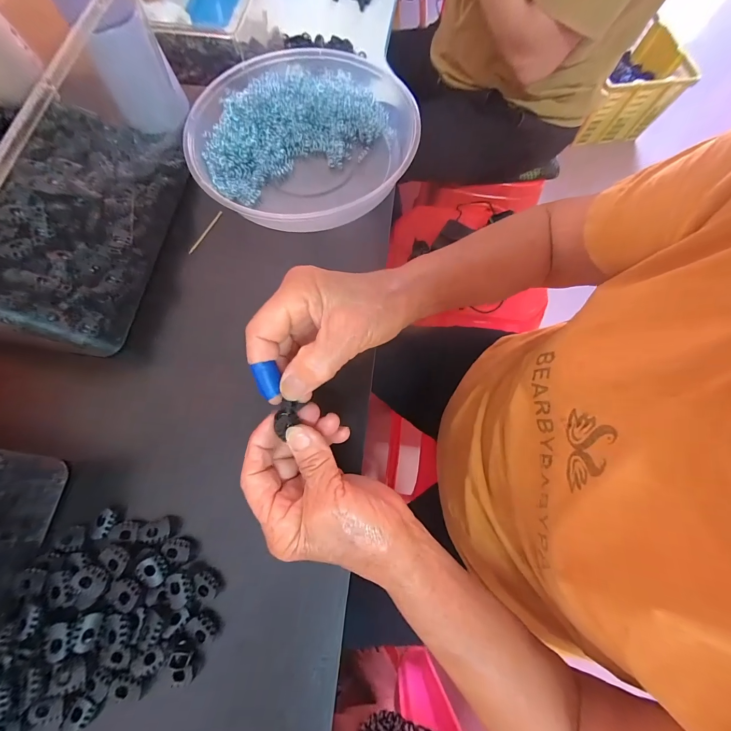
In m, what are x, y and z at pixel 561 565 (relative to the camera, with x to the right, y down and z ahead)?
(0.127, 0.130, 0.207)

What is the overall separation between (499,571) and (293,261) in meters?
0.38

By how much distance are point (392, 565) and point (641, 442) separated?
0.16m

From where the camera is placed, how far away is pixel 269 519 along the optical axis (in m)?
0.19

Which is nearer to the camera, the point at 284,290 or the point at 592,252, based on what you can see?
the point at 284,290

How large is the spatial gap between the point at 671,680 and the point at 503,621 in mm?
92

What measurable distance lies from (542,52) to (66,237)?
62.7 centimetres

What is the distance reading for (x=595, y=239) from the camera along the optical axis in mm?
240

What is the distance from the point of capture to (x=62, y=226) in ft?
0.91

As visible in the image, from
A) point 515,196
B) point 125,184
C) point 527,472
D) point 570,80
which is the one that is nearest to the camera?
point 527,472

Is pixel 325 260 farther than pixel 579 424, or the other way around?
pixel 325 260

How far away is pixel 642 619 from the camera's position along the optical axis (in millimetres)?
159

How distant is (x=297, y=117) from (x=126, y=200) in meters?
0.20

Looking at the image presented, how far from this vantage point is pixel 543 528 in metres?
0.23

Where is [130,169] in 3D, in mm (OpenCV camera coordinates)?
(-237, -197, 322)

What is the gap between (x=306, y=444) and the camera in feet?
0.68

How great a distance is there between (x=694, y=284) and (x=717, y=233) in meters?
0.03

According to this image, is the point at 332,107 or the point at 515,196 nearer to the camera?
the point at 332,107

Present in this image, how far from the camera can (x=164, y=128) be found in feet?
1.20

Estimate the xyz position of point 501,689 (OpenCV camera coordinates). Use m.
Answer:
(0.086, 0.205, 0.202)

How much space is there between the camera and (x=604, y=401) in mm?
209

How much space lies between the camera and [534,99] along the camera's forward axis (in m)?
0.55

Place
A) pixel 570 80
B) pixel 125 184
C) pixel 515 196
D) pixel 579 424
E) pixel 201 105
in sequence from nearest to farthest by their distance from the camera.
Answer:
pixel 579 424 < pixel 125 184 < pixel 201 105 < pixel 570 80 < pixel 515 196
